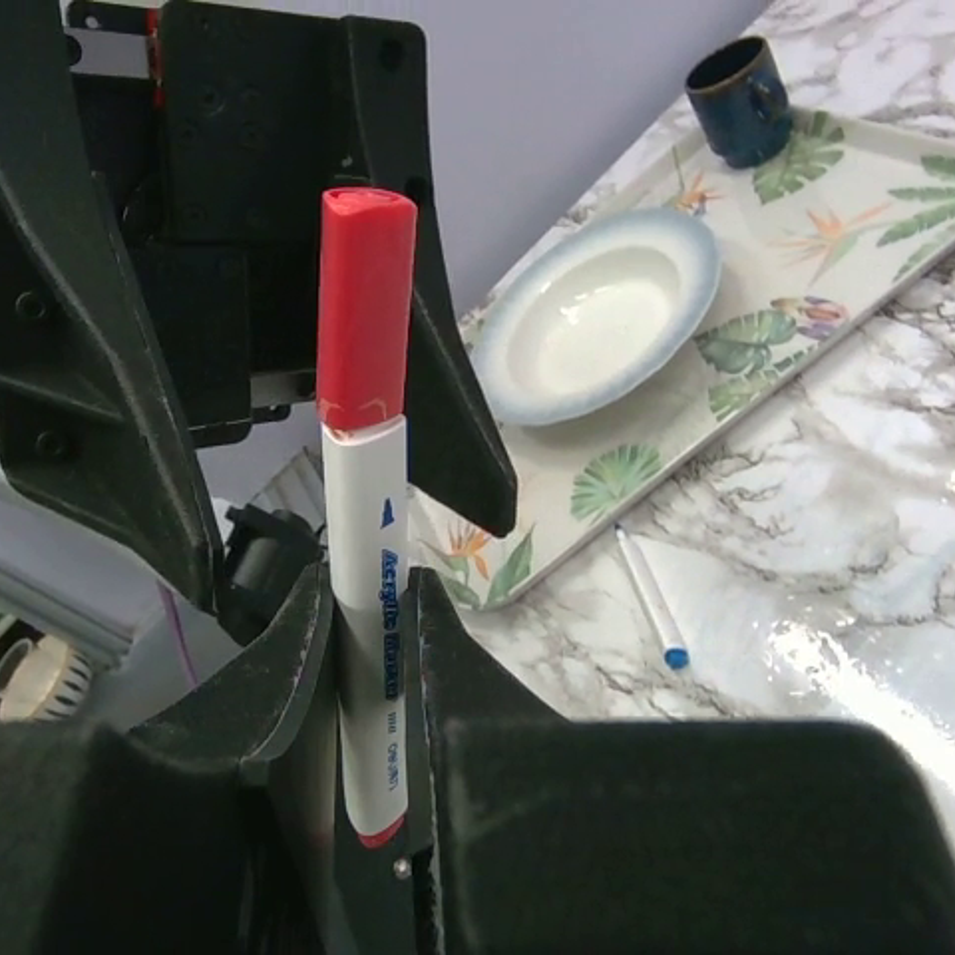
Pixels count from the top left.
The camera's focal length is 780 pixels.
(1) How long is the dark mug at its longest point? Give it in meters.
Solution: Approx. 0.093 m.
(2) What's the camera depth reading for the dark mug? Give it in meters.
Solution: Approx. 0.581 m.
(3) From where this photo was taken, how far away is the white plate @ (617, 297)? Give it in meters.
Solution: Approx. 0.619 m.
